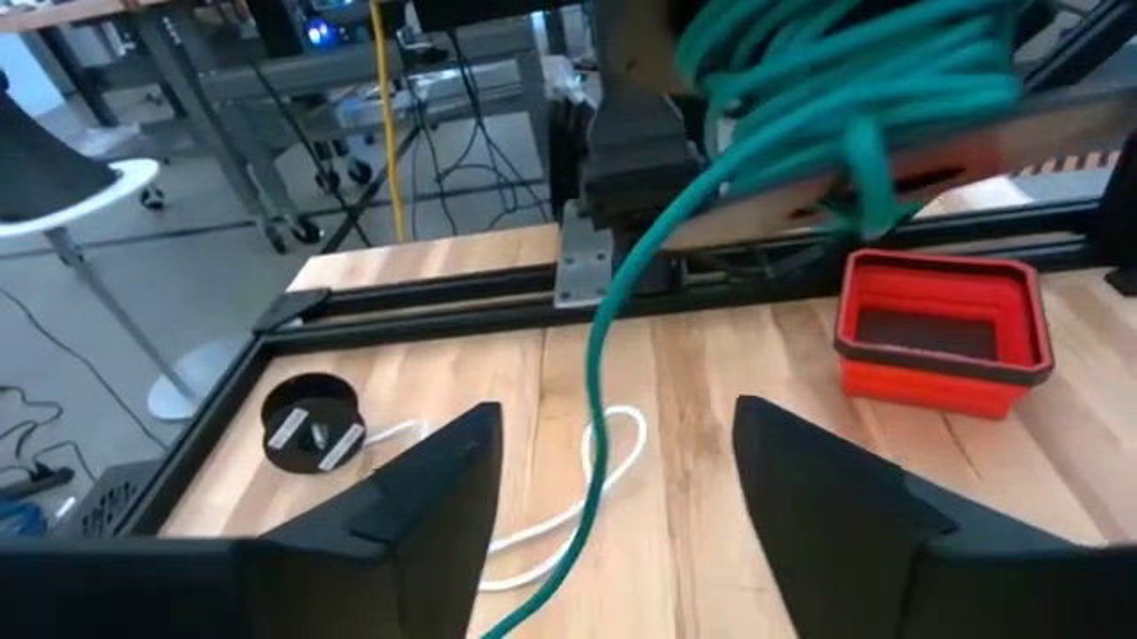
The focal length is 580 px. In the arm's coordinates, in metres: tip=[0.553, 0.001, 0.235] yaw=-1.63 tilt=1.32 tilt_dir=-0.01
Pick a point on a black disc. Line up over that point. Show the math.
Black disc: at (313, 433)
Spot straight below the gripper: below the image
Offset right in the image ≈ -0.229 m
Offset up in the image ≈ 0.205 m
Image right, in the arm's axes = (cos(yaw), sin(yaw)) = (cos(-1.63), sin(-1.63)) = (-0.059, -0.998)
Image up, in the arm's axes = (-sin(yaw), cos(yaw)) = (0.998, -0.059)
Move = offset right × image right + offset up × image up = -0.229 × (-0.059, -0.998) + 0.205 × (0.998, -0.059) = (0.218, 0.216) m
Goal = tip + move = (0.553, 0.001) + (0.218, 0.216) = (0.771, 0.217) m
Length of the move = √(0.218² + 0.216²) = 0.307 m
Lined up before moving (within 0.02 m)? 0.307 ≥ 0.02, so no
